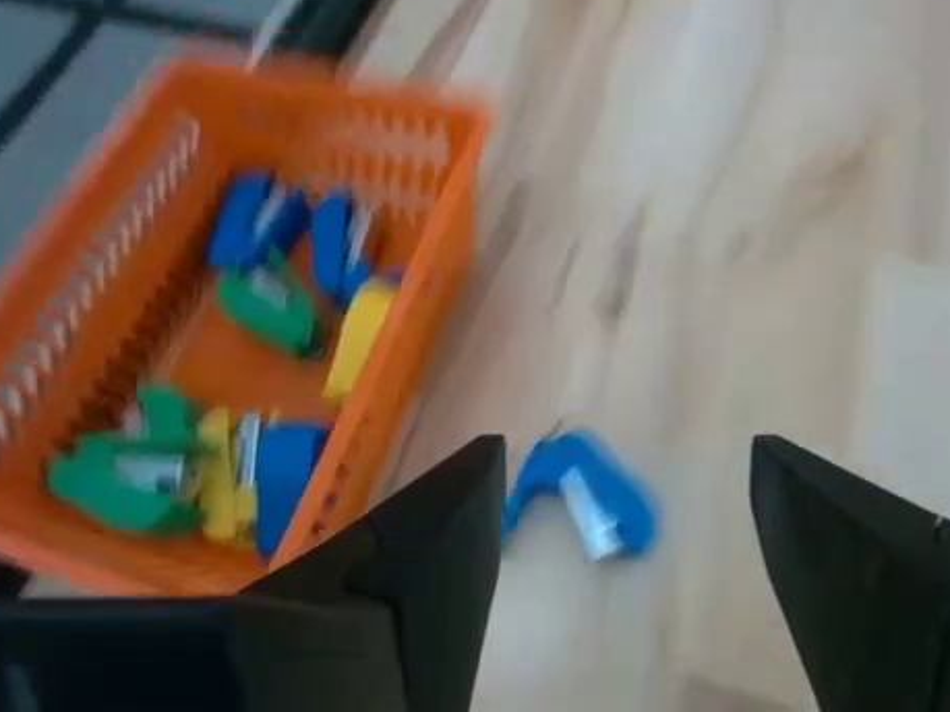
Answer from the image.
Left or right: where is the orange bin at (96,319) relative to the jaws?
It's left for the orange bin at (96,319).

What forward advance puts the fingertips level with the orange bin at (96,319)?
That'd be 9.7 centimetres.

